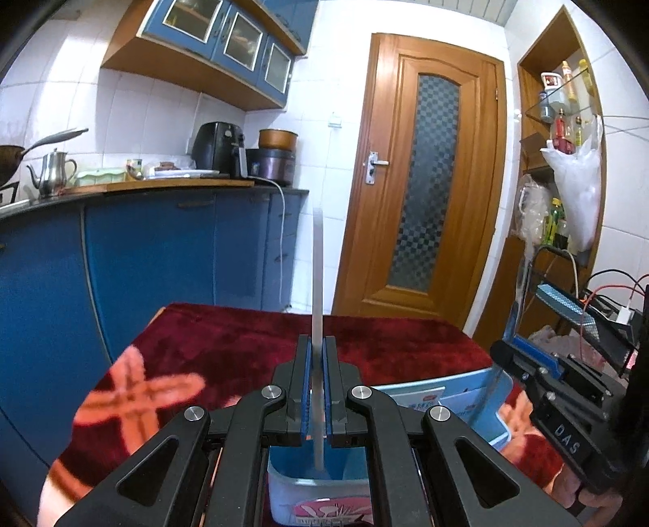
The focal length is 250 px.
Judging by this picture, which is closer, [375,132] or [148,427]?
[148,427]

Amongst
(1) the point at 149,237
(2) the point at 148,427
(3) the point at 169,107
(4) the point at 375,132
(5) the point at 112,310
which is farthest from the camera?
(4) the point at 375,132

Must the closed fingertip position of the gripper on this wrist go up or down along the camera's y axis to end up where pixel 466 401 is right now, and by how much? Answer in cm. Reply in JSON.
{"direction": "down", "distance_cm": 7.0}

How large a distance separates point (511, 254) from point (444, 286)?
448 mm

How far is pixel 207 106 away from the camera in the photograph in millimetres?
1048

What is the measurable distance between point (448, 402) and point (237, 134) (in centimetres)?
120.0

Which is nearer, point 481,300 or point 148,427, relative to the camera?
point 148,427

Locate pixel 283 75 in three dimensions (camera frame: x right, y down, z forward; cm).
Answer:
(-21.4, -121.6, 113.5)

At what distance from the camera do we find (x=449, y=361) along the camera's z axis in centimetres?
33.8

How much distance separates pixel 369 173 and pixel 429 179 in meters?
0.328

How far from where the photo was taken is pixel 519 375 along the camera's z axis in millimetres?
115

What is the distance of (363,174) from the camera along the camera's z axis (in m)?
1.241

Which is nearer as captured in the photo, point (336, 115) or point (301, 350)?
point (301, 350)

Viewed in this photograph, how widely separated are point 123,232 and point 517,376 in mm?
691

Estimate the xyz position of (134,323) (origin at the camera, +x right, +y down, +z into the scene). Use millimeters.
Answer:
(-493, 123, 526)

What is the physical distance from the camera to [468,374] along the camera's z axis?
0.523 feet

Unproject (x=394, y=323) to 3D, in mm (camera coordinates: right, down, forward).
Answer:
(137, 84, 440)

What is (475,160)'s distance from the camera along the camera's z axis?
3.504 feet

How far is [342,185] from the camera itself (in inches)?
53.94

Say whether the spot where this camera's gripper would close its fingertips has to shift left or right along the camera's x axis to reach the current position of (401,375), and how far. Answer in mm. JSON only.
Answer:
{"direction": "right", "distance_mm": 109}

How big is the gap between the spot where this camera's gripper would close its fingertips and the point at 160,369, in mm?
225

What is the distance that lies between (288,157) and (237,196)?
0.541 m

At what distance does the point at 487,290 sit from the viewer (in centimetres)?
122.7

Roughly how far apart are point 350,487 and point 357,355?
256 mm

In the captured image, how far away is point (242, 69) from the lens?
82.4 cm

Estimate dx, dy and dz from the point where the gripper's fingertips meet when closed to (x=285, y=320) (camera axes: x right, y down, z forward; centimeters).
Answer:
(-5.3, 3.4, 26.4)

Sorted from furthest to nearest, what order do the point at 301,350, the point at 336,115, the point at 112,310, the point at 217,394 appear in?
the point at 336,115 → the point at 112,310 → the point at 217,394 → the point at 301,350
